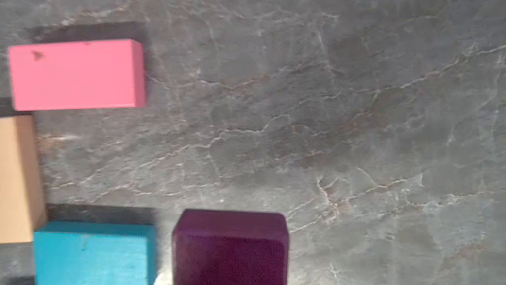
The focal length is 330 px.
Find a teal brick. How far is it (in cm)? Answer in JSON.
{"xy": [95, 257], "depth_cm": 16.5}
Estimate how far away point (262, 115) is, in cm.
16.4
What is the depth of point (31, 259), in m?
0.184
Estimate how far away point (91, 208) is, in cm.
17.7
